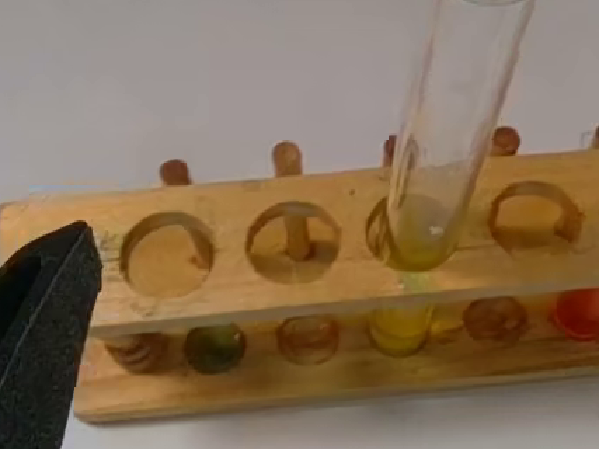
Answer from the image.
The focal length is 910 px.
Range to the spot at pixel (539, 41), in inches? 14.0
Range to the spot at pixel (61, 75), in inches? 14.3
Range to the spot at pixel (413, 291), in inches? 8.5
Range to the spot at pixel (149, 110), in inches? 13.9
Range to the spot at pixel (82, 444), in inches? 11.7
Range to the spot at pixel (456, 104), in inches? 6.1
